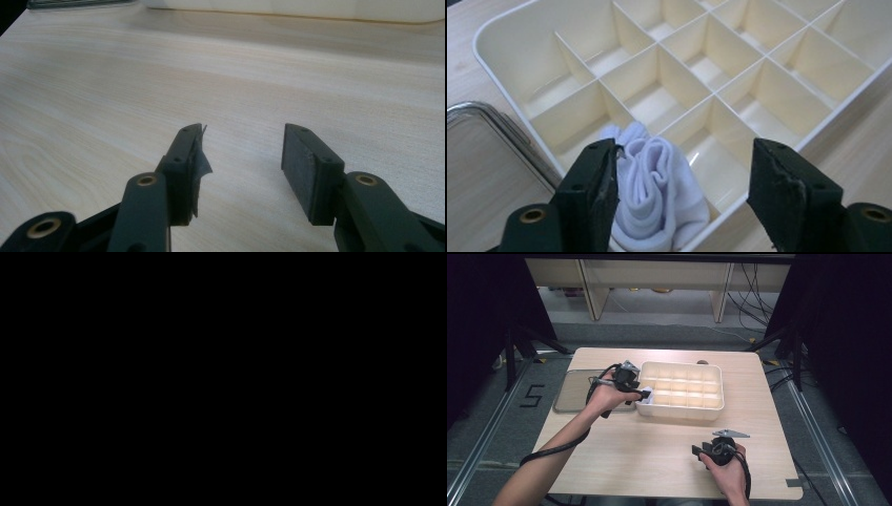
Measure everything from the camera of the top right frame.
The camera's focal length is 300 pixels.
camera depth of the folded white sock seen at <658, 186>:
16 cm
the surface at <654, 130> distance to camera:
25 cm
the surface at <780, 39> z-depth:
28 cm
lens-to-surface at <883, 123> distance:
27 cm
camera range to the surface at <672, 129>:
21 cm
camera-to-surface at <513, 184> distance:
22 cm
